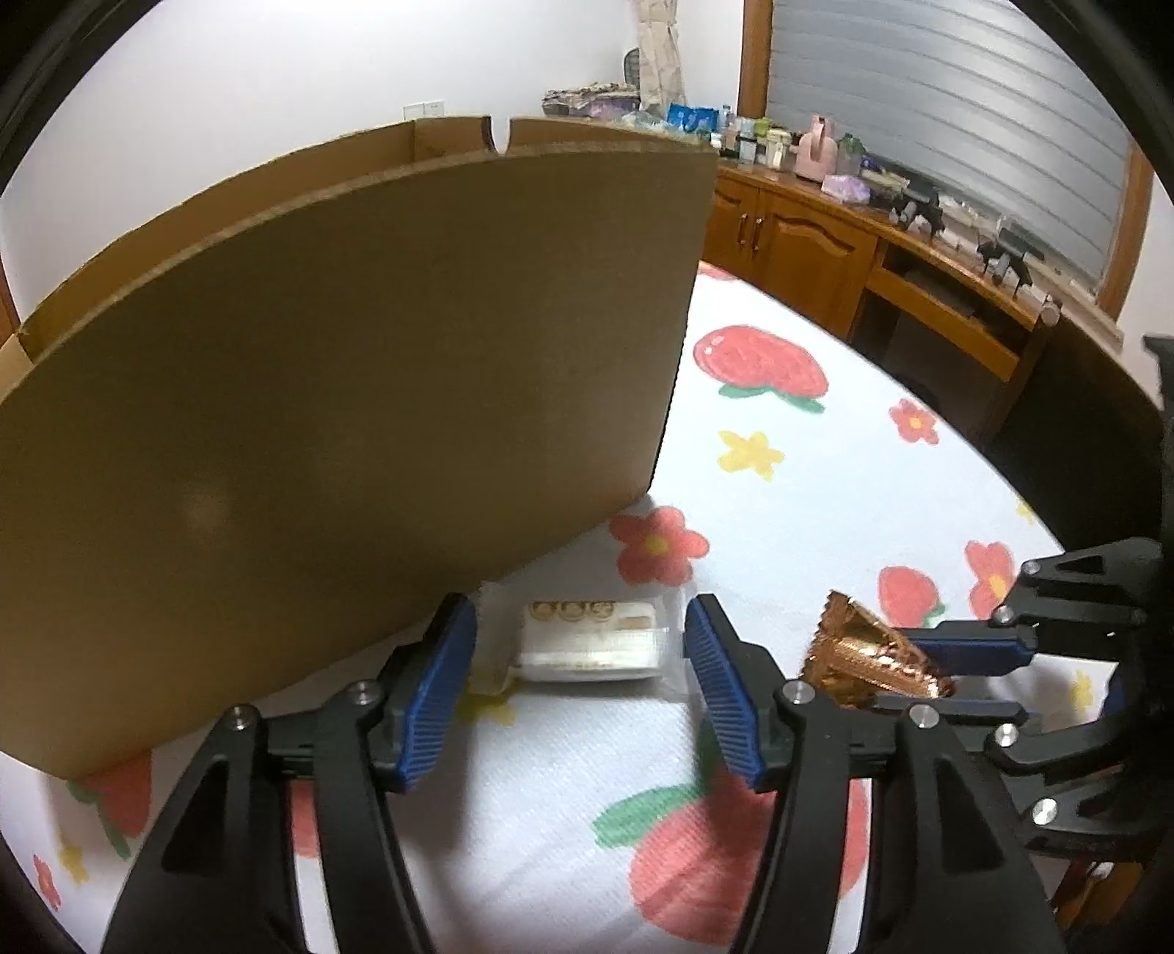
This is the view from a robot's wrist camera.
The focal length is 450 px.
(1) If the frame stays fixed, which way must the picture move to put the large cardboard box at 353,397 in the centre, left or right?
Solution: right
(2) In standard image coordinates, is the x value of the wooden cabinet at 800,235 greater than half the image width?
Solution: yes
